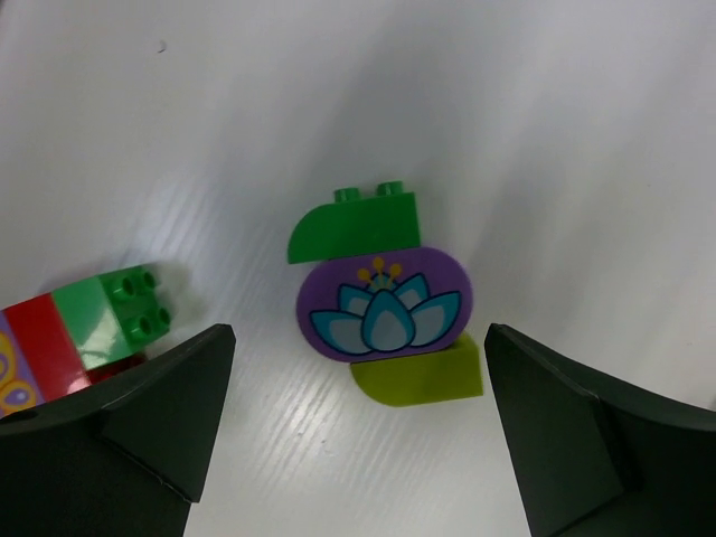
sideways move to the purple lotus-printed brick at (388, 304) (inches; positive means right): +0.4
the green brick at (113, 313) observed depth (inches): 6.2
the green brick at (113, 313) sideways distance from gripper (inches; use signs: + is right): -3.5
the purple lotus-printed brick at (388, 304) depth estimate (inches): 6.1
